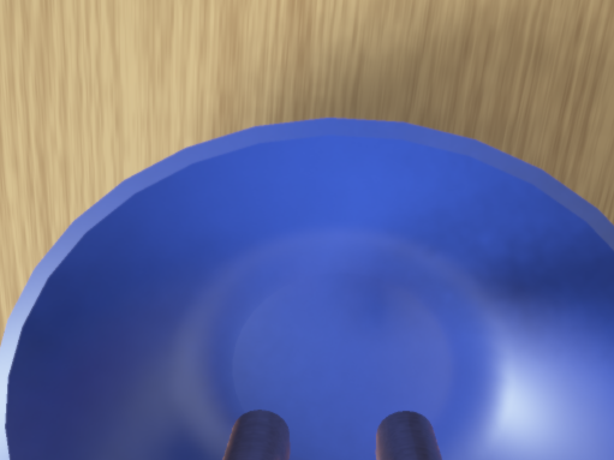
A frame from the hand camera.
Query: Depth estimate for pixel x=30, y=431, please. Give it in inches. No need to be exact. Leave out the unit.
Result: 4
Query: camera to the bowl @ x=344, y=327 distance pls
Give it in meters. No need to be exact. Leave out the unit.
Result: 0.13
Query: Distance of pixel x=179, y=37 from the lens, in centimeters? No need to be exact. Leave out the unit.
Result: 11
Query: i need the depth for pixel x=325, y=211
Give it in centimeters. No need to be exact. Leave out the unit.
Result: 11
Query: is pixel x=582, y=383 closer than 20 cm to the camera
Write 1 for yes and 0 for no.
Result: 1
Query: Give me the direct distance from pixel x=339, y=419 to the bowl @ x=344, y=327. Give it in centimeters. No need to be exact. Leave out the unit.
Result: 3
